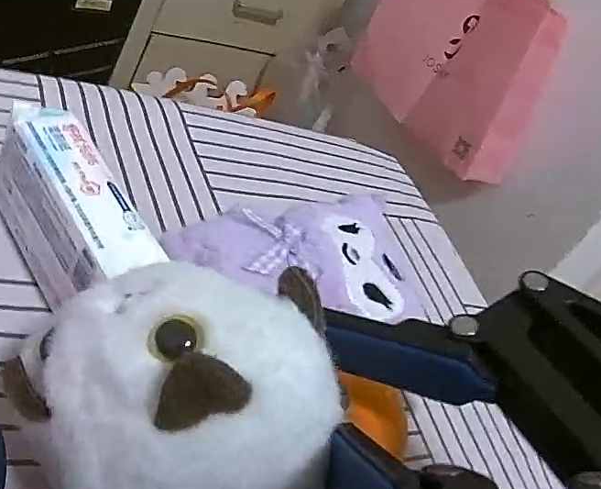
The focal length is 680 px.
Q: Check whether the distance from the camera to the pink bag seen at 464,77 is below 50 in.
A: Yes.
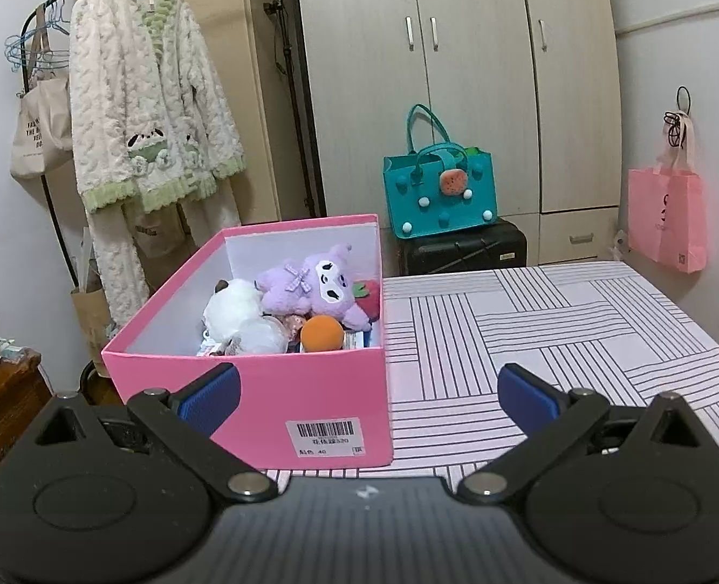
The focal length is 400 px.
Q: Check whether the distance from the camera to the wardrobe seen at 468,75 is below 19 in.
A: No.
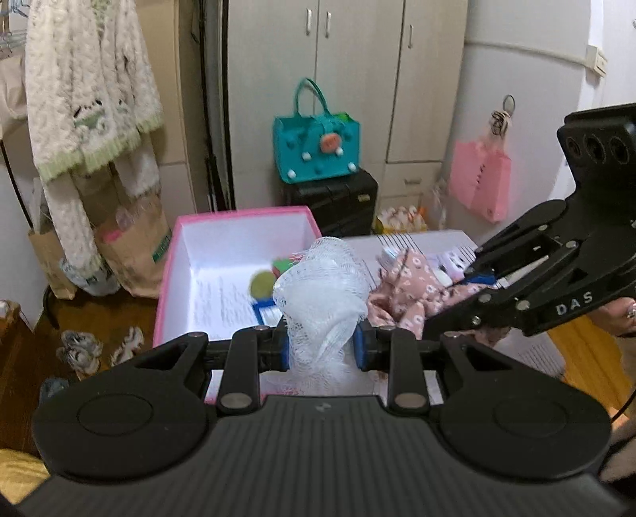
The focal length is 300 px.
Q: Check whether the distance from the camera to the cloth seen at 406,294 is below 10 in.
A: Yes.
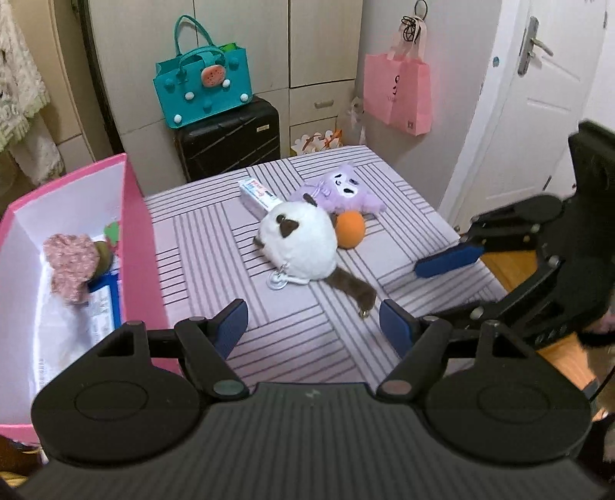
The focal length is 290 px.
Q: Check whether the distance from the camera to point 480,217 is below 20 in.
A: Yes.
